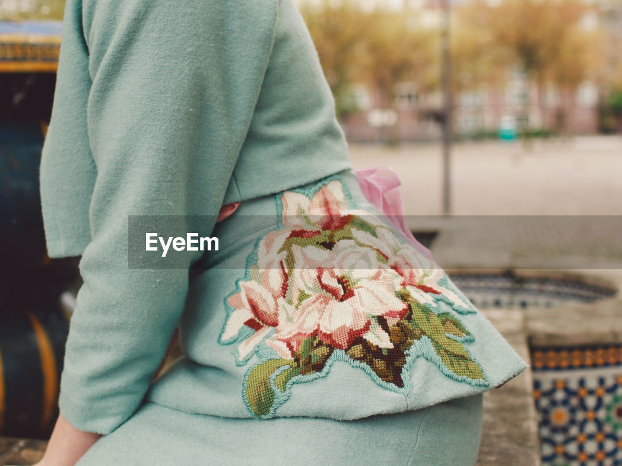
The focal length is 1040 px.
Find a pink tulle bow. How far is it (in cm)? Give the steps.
Location: (387, 198)
Edges: (367, 168), (431, 258)
Apparent span = sqrt((431 - 367)^2 + (258 - 168)^2) = 110 px
Actual span ≈ 14.4 cm
Distance = focal length * actual span / apparent span = 1040 * 14.4 / 110 = 136.1 cm
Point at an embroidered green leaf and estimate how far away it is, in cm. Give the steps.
Location: (446, 342)
Edges: (412, 299), (478, 379)
Apparent span = sqrt((478 - 412)^2 + (379 - 299)^2) = 104 px
Actual span ≈ 11.6 cm
Distance = focal length * actual span / apparent span = 1040 * 11.6 / 104 = 116.0 cm
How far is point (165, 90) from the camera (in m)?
1.17
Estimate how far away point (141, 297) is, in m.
1.19
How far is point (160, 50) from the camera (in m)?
1.17
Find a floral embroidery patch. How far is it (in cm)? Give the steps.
Location: (342, 302)
Edges: (234, 291), (472, 312)
Apparent span = sqrt((472 - 234)^2 + (312 - 291)^2) = 239 px
Actual span ≈ 27.1 cm
Distance = focal length * actual span / apparent span = 1040 * 27.1 / 239 = 117.9 cm
